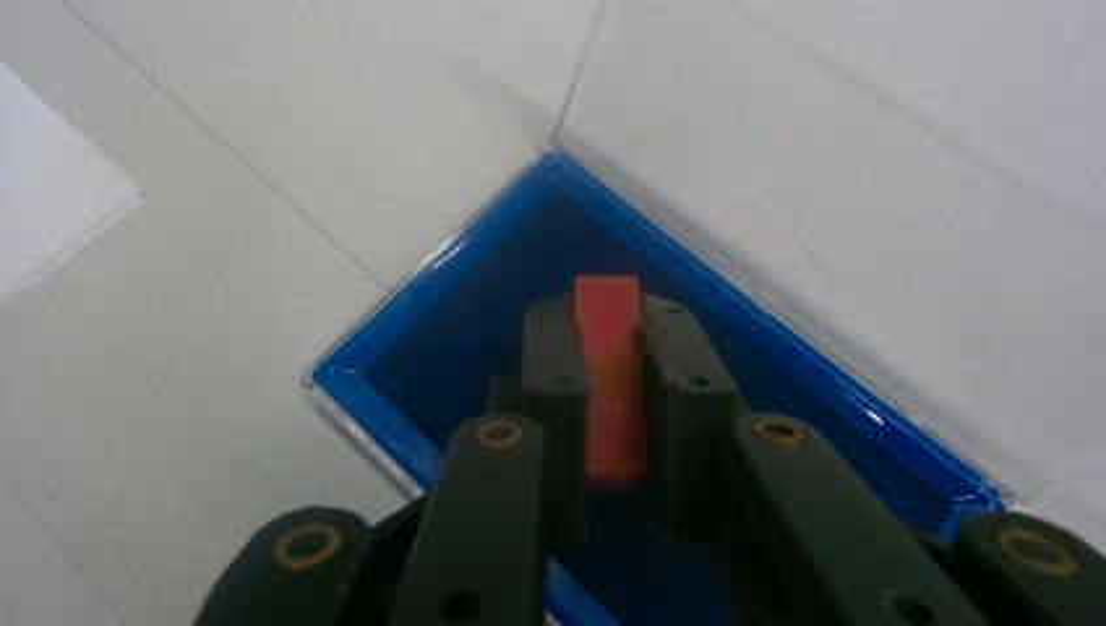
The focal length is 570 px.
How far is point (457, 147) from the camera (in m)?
0.166
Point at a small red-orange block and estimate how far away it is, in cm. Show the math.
Location: (609, 379)
Endpoints: (606, 276), (614, 485)
Span in the image = sqrt((614 - 606)^2 + (485 - 276)^2) = 209 px
Actual span ≈ 3.6 cm
Depth = focal length * actual span / span in the image = 570 * 3.6 / 209 = 9.8 cm
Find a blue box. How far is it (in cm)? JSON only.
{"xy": [444, 314], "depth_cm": 13.2}
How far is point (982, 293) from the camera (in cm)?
15.7
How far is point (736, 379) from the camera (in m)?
0.131
